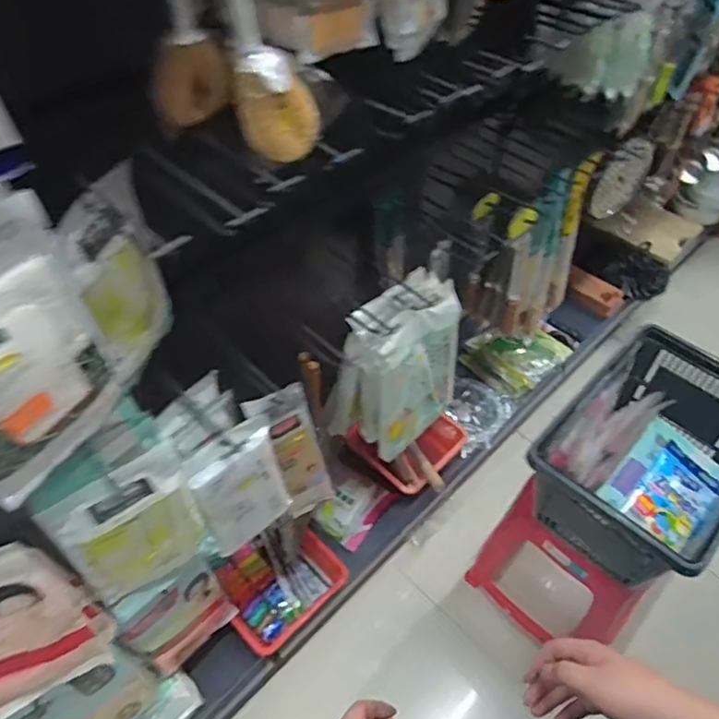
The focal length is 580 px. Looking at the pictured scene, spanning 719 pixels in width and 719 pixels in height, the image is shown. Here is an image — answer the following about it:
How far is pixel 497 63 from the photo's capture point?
0.760 metres

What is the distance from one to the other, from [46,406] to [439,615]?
1236 millimetres

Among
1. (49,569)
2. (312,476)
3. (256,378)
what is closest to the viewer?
(49,569)

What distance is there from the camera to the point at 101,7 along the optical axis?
0.593m

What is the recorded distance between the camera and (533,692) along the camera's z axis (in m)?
0.569

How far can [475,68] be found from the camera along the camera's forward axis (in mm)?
765

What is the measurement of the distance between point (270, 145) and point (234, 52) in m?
0.090

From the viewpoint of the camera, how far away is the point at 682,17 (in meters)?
1.272

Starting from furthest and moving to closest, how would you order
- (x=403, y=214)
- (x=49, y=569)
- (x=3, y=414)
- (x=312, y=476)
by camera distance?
(x=403, y=214) → (x=312, y=476) → (x=49, y=569) → (x=3, y=414)

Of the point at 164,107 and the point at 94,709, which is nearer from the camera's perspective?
the point at 164,107

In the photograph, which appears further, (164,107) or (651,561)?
(651,561)

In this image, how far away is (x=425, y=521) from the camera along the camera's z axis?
1.544 meters

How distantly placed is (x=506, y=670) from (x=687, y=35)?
1.562 m

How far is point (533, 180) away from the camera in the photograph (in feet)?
4.052

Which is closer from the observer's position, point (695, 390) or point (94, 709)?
point (94, 709)

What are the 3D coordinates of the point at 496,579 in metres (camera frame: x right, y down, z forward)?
(0.338, 0.539, 1.401)

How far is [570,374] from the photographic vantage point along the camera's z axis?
1.767m

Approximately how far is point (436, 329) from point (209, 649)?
2.685 feet

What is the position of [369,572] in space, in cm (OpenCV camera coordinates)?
(2.9, 52.9, 143.3)

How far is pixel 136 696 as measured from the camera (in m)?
1.007

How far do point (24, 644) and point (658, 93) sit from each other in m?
1.612

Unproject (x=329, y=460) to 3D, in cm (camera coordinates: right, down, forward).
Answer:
(-7.8, 27.3, 157.3)

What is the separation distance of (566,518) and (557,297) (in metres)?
0.661
